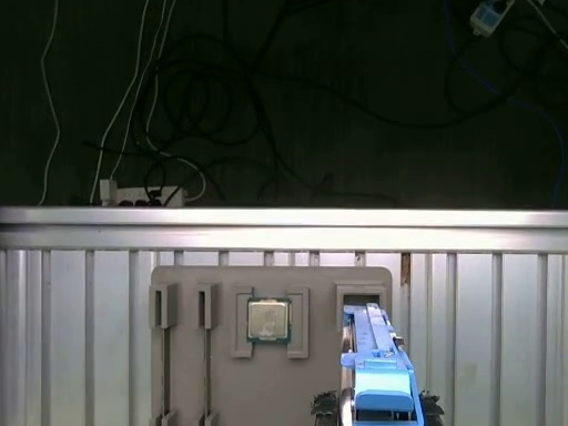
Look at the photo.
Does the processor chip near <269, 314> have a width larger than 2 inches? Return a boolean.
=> false
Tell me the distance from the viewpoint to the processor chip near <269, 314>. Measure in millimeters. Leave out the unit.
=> 366
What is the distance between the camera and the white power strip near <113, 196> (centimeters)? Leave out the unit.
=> 121
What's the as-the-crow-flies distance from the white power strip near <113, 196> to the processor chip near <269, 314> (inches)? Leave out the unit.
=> 41
